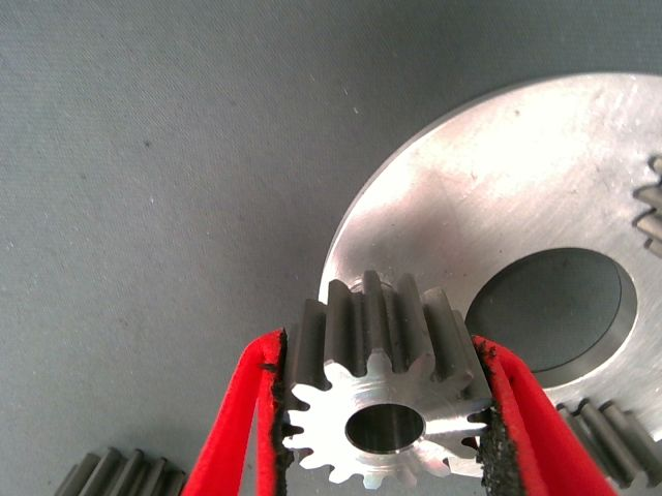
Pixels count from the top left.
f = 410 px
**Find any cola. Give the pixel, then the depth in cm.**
I can't find the cola in this picture.

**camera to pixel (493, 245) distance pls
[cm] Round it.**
In this image, the depth of pixel (493, 245) is roughly 11 centimeters.

